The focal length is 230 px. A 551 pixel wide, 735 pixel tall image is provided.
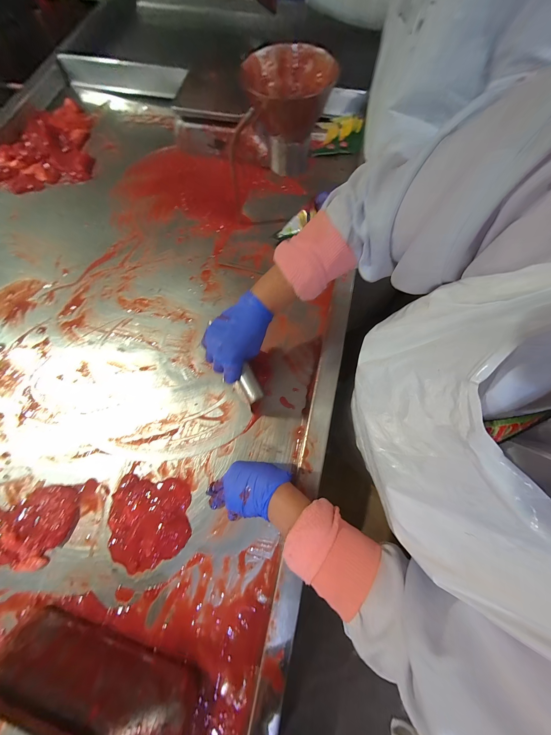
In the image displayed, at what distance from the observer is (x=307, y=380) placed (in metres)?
0.47

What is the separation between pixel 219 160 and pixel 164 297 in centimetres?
43.4

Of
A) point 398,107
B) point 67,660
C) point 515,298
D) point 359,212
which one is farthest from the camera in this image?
point 398,107

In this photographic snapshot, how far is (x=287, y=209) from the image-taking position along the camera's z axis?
60.4cm

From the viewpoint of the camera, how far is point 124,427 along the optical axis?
1.499 ft

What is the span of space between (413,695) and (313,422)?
28.0cm

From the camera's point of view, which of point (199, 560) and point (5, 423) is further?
point (5, 423)

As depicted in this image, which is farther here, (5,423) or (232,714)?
(5,423)

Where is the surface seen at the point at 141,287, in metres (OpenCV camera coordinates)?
(-0.317, -0.189, 0.555)

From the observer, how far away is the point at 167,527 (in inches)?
15.41

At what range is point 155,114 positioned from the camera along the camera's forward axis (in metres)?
0.74

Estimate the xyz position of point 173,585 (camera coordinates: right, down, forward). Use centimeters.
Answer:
(-16.6, 35.3, 37.9)

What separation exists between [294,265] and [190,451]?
1.213 feet

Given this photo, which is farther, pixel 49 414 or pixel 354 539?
pixel 49 414

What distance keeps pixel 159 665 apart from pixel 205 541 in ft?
0.50

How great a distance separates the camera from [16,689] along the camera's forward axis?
0.904 ft

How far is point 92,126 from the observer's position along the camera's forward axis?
719mm

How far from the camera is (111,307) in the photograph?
0.54m

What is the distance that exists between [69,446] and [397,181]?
66.0 centimetres

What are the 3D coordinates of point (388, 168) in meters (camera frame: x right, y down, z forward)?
(0.118, -0.208, 0.245)

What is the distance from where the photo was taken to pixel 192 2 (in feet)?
2.82

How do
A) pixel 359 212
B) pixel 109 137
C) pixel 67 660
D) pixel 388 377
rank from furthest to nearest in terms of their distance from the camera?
pixel 109 137 → pixel 67 660 → pixel 359 212 → pixel 388 377

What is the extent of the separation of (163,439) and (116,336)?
0.838 ft
